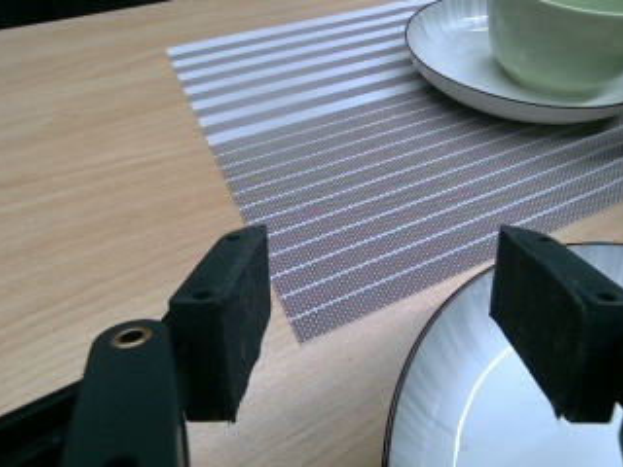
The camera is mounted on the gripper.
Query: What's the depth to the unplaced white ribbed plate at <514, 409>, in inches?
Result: Around 5.8 inches.
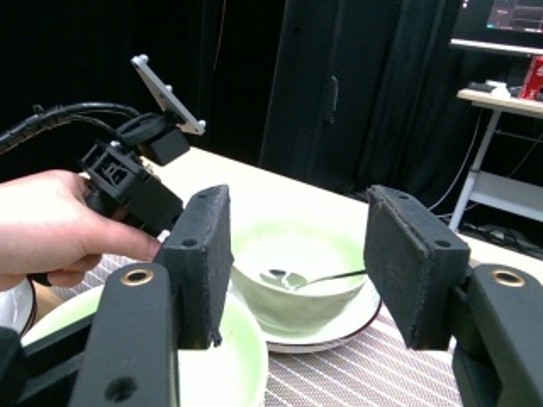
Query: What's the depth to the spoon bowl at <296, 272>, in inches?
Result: Around 13.8 inches.
